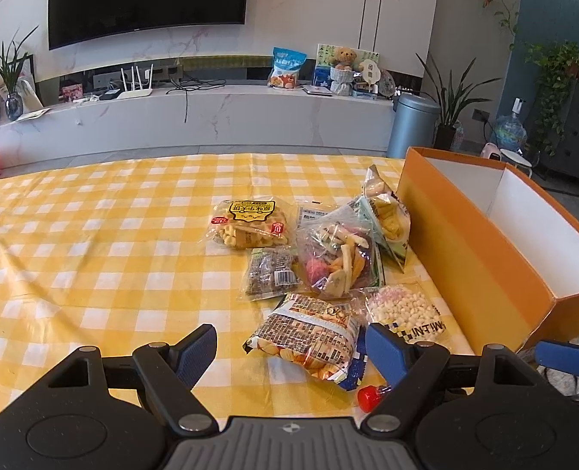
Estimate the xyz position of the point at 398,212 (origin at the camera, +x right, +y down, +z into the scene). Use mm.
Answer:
(135, -29, 382)

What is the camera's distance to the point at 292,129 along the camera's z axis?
165.0 centimetres

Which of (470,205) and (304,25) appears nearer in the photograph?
(470,205)

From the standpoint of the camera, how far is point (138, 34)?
1399 mm

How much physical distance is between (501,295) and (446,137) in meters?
1.849

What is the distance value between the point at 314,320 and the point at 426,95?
6.594 feet

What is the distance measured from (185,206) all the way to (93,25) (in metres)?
1.648

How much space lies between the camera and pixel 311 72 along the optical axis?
1.704 m

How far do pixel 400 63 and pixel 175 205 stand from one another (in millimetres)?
1810

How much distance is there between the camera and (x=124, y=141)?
60.56 inches

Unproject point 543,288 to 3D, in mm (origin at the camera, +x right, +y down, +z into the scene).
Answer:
(209, 41, 200)

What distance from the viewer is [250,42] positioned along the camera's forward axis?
61.04 inches

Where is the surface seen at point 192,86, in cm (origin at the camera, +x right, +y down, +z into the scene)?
(-52.6, -81.3, 157.0)

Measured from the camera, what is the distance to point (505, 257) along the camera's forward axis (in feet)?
0.811

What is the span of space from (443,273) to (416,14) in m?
1.887

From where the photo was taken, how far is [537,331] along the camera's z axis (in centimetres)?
20.8

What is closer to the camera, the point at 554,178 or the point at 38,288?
the point at 38,288

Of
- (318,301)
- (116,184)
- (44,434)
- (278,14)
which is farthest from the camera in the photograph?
(278,14)

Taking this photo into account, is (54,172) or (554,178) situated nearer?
(54,172)

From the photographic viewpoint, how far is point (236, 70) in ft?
5.423

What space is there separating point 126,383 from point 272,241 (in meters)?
0.291

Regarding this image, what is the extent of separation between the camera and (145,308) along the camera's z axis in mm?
304

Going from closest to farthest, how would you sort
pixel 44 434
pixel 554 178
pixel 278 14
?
pixel 44 434, pixel 278 14, pixel 554 178
